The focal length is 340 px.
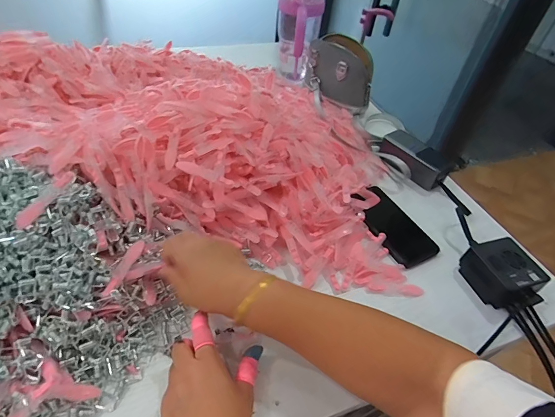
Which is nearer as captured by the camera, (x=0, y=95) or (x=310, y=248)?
(x=310, y=248)

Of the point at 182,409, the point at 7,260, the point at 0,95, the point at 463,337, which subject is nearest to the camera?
the point at 182,409

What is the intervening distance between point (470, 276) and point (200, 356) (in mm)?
387

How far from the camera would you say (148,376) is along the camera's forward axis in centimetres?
36.2

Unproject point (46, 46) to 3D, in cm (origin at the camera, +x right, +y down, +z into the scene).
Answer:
(-43.1, -30.2, 62.5)

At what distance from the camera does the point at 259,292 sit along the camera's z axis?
0.355 m

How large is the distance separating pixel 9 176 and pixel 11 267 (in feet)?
0.372

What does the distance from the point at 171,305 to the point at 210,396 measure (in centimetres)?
14.0

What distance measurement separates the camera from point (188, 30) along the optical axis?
43.24 inches

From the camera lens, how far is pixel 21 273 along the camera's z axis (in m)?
0.344

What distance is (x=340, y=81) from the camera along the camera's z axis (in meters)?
0.752

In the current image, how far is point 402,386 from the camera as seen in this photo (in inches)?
11.35

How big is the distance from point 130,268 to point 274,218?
203 millimetres

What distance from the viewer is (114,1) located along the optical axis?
99.6 cm

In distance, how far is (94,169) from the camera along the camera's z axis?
42.2 cm

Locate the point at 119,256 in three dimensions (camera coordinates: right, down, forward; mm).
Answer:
(-195, 58, 412)

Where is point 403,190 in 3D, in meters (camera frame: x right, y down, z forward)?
(0.235, -0.034, 0.626)

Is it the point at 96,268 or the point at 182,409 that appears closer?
the point at 182,409

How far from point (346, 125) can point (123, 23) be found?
0.811 m

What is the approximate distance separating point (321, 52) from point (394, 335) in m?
0.656

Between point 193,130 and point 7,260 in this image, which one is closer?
point 7,260

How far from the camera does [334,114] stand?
71.4 cm

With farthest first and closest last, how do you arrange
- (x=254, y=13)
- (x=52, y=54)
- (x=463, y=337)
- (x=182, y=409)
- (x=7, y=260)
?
(x=254, y=13), (x=52, y=54), (x=463, y=337), (x=7, y=260), (x=182, y=409)
